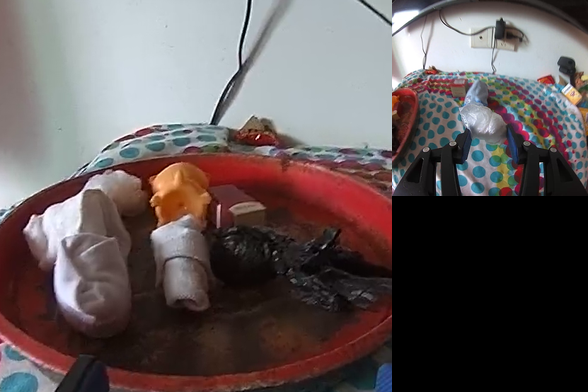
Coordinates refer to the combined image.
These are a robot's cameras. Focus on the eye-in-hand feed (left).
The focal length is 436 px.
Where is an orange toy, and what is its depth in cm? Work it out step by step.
Position in the image: (179, 192)
Edge pixels: (151, 191), (212, 197)
Size in pixels = √((212 - 151)² + (197 - 191)²) = 61 px
Physical size ≈ 5.3 cm
Depth = focal length × physical size / size in pixels = 436 × 5.3 / 61 = 37.9 cm
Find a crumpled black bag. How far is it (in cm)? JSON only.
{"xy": [298, 259], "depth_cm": 25.1}
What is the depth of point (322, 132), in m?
0.624
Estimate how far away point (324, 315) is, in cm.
27.8
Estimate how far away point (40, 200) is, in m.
0.363
